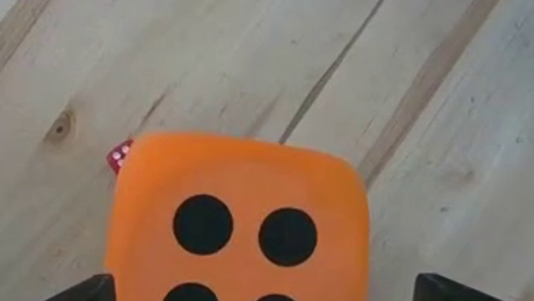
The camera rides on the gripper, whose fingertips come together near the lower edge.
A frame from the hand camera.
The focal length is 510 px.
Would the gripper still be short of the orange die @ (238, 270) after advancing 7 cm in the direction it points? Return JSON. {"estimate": false}
